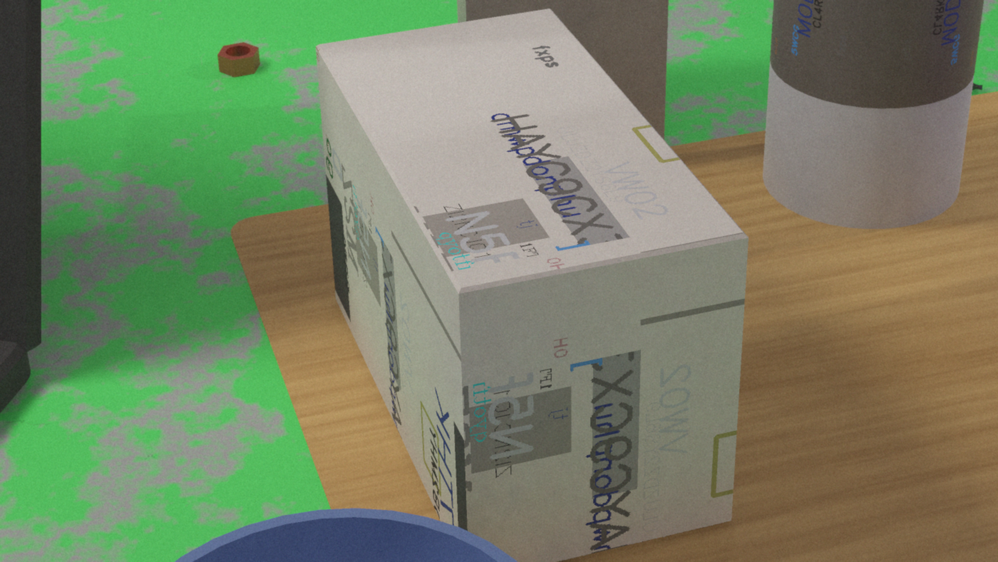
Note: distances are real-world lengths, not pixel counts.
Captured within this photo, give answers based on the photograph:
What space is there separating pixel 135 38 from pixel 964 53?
303mm

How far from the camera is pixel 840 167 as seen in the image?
544 millimetres

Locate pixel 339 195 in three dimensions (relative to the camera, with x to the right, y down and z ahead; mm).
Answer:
(-42, -22, 489)

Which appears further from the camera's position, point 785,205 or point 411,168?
point 785,205

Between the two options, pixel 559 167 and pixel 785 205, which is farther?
pixel 785 205

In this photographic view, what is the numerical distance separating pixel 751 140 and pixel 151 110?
20.1 centimetres

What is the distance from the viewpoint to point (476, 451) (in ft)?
1.326

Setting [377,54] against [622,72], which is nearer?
[377,54]

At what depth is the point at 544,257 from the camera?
391mm

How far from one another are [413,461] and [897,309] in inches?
5.80

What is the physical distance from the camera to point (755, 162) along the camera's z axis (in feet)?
1.928

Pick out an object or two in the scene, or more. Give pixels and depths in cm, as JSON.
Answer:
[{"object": "nut", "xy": [239, 59], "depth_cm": 64.5}]

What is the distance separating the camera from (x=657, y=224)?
0.402 m

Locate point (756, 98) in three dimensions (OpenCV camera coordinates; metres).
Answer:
(0.087, -0.061, 0.626)

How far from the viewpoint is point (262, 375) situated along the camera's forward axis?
0.496 m

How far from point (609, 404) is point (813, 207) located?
0.554 ft

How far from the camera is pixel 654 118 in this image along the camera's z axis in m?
0.577

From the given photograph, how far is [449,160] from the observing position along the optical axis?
1.402 ft
